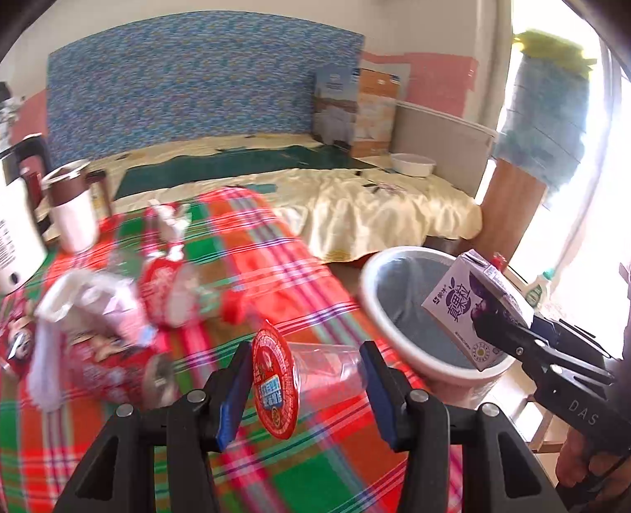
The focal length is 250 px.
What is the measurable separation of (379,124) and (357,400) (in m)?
1.404

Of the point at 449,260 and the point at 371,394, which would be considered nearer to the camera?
the point at 371,394

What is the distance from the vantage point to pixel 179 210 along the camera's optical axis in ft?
1.155

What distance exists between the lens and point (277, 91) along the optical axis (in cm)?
127.5

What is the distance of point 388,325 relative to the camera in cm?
24.4

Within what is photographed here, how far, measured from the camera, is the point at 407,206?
0.786 meters

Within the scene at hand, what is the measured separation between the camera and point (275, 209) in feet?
2.053

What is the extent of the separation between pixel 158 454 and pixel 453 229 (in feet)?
3.507

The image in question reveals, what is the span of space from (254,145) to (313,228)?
81.3cm

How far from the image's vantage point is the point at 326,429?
0.505ft

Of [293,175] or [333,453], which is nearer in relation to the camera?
[333,453]

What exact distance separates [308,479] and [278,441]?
36 mm

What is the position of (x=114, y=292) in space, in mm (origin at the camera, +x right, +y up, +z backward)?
(-147, -22, -141)

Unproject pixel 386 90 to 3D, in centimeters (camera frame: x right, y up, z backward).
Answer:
(38.6, 90.7, -112.0)

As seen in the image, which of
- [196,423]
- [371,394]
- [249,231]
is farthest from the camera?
[249,231]

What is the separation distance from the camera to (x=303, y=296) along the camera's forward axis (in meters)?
0.268

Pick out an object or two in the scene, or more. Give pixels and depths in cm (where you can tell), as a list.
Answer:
- white kettle (7,224)
- plaid tablecloth (295,273): 29.7 cm
- clear plastic cup (324,372)
- red cap (234,307): 19.8 cm
- white trash bin (378,306): 26.7 cm
- peeled red foil lid (275,389): 8.7 cm

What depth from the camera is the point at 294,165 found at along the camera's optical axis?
1.002 meters
